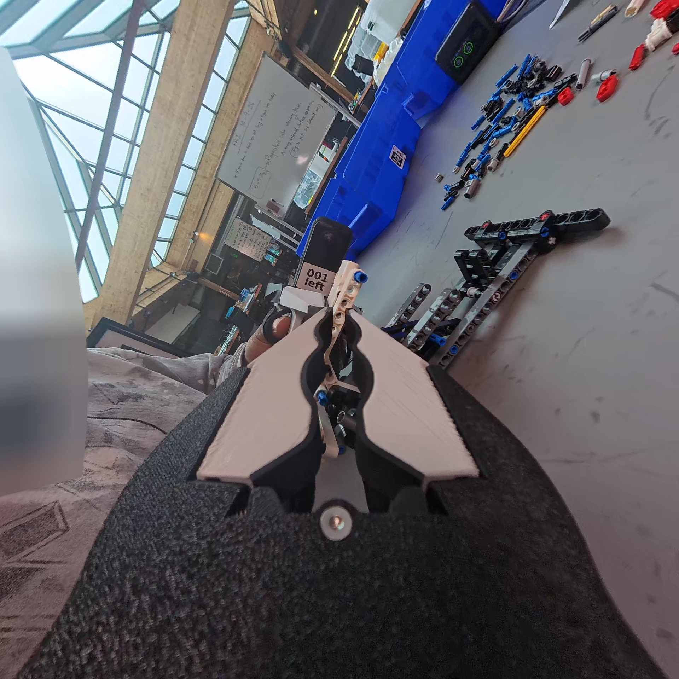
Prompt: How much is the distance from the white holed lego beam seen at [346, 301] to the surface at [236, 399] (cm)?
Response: 8.5 centimetres

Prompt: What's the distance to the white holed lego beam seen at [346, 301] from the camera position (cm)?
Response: 15.1 centimetres

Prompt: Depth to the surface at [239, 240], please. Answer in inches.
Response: 92.3 inches

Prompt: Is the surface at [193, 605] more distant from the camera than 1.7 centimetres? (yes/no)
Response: Yes

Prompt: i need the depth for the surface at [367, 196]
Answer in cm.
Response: 42.8 centimetres

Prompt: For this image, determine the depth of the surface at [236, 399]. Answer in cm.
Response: 8.3 centimetres

